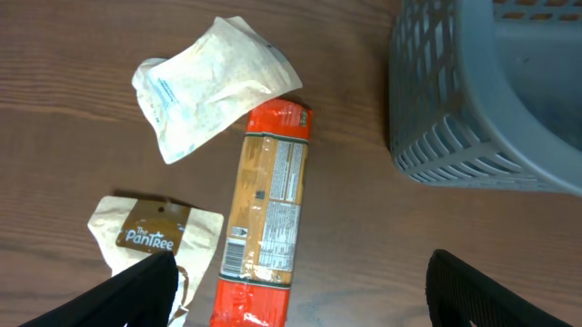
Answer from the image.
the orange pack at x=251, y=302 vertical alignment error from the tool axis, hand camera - down: 22 cm
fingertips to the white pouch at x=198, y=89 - 34 cm
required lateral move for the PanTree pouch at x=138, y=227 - left
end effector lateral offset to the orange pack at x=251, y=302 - left: 5 cm
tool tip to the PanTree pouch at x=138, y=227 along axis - 21 cm
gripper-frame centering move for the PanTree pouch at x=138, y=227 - left: 19 cm / down: 15 cm
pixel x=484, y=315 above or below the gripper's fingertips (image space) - below
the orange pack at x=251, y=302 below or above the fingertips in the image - below
